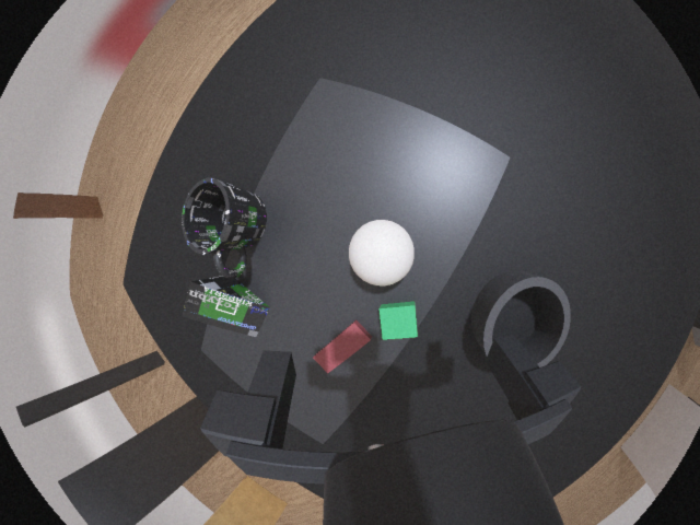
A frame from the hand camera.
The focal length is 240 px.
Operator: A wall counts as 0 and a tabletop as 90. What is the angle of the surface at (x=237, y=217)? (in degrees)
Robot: 3
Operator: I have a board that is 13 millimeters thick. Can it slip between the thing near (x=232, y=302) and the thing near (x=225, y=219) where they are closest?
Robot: Yes
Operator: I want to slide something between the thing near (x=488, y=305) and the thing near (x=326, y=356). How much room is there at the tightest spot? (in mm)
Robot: 104
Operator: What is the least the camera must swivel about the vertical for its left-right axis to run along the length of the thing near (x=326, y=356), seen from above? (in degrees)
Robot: 45
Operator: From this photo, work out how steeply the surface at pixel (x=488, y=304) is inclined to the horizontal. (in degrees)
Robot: 89
